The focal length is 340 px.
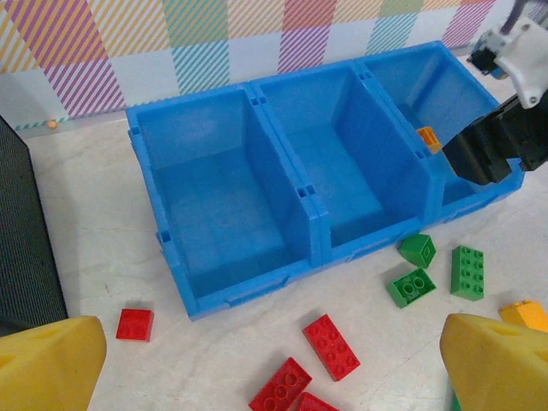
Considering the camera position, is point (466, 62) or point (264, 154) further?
point (466, 62)

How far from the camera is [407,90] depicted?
0.552 metres

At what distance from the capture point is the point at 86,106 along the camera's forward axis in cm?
52.3

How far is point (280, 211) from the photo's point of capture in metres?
0.419

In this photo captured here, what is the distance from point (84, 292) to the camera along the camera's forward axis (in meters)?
0.392

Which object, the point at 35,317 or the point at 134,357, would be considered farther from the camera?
the point at 134,357

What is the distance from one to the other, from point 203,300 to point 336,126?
34.1cm

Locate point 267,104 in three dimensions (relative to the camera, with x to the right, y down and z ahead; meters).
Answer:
(-0.002, -0.124, 0.408)

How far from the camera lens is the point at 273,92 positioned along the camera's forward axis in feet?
1.446

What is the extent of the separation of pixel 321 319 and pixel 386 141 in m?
0.235

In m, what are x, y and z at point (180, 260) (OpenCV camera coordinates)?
(-0.083, 0.050, 0.313)

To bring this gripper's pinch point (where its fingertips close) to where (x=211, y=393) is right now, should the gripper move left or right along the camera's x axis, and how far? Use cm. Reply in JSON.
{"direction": "left", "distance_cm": 6.1}

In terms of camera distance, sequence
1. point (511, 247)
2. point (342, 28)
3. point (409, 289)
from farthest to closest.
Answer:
point (342, 28) > point (511, 247) > point (409, 289)

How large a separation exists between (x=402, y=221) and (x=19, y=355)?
0.441 meters

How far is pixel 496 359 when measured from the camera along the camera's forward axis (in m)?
0.072

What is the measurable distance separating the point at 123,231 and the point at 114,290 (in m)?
0.077

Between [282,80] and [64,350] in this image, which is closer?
[64,350]

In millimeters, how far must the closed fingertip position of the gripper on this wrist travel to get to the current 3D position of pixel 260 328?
315

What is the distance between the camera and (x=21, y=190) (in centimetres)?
38.4

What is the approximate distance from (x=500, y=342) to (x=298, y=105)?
1.469ft

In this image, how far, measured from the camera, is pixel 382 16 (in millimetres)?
574

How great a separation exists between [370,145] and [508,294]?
26.5 cm

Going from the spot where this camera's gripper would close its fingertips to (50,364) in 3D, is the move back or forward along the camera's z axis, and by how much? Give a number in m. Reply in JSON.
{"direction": "back", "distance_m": 0.021}

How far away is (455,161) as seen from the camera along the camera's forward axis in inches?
13.91

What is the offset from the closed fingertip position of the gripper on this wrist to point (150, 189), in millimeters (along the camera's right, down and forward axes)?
(-121, -52, 246)

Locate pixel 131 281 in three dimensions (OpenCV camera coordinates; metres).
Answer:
(-0.166, 0.090, 0.403)

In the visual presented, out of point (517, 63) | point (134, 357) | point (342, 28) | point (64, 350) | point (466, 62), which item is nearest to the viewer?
point (64, 350)
